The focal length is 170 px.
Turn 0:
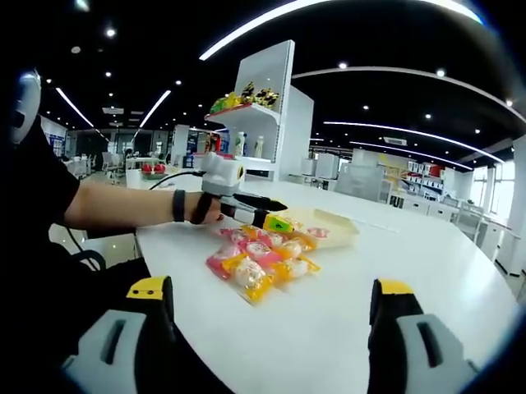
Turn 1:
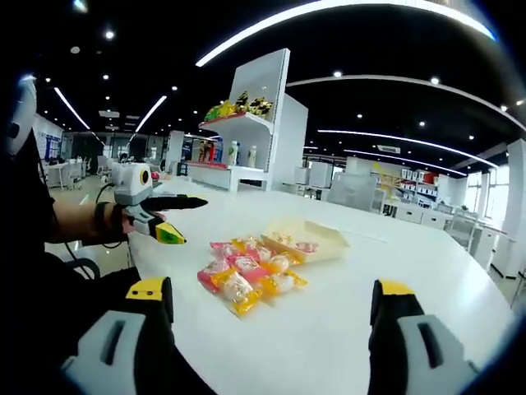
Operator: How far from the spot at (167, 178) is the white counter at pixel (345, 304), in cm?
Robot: 142.8 cm
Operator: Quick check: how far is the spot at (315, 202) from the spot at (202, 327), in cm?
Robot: 103.3 cm
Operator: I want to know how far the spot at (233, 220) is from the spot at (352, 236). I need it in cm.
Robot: 39.2 cm
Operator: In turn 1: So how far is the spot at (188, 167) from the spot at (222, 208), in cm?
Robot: 105.3 cm
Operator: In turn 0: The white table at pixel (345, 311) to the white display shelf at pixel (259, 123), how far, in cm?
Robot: 137.4 cm
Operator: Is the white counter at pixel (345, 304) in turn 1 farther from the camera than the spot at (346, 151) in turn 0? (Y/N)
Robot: N
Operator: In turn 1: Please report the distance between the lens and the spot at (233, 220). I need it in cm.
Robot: 54.3 cm
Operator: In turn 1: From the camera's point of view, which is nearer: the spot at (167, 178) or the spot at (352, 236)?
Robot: the spot at (352, 236)
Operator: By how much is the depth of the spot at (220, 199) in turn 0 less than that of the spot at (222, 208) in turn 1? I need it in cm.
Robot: 35.3 cm
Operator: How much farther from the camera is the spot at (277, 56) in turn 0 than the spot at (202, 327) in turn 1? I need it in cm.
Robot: 102.4 cm
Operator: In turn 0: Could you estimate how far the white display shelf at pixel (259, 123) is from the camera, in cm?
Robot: 130.4 cm
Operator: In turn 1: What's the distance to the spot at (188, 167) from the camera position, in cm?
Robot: 147.9 cm
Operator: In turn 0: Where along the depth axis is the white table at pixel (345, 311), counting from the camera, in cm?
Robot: 15.8 cm
